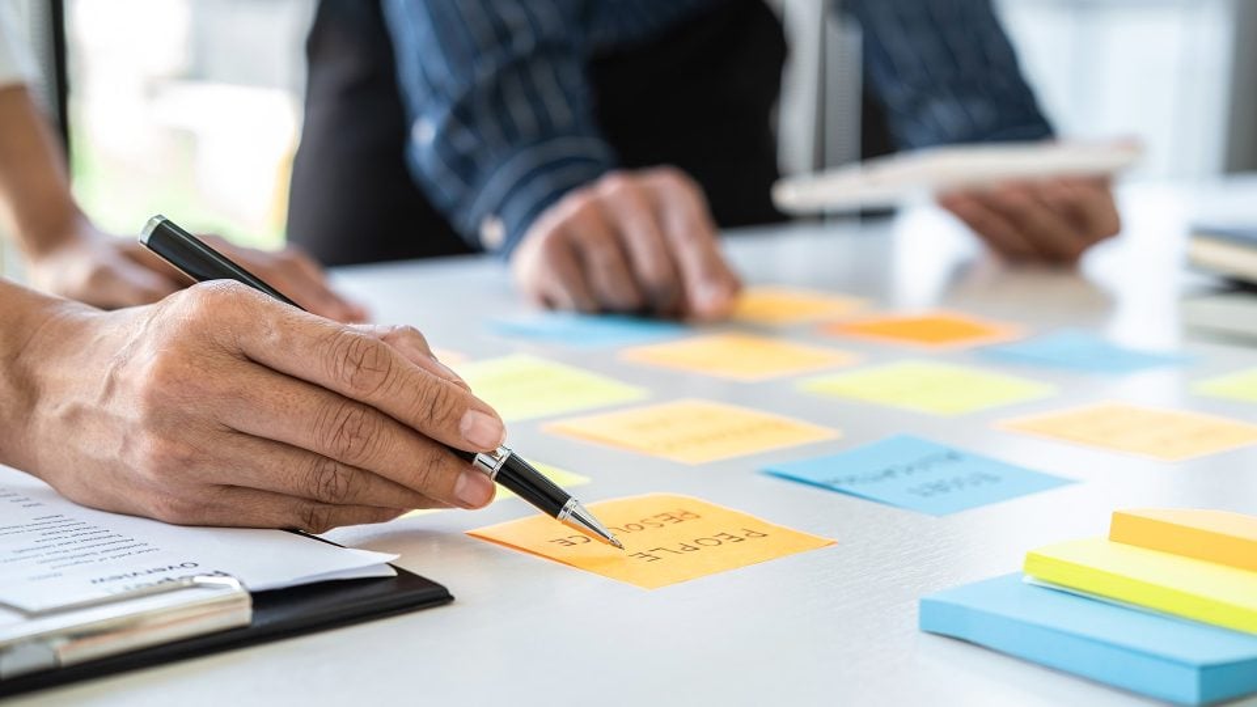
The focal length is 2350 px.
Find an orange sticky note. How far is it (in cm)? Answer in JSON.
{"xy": [656, 541], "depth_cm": 64.5}
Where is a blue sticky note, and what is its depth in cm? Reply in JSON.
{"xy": [919, 477], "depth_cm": 72.1}
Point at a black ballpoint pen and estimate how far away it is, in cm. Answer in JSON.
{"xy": [490, 464], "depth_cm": 62.9}
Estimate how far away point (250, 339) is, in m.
0.607
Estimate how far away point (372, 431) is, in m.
0.615
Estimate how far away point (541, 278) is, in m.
1.042
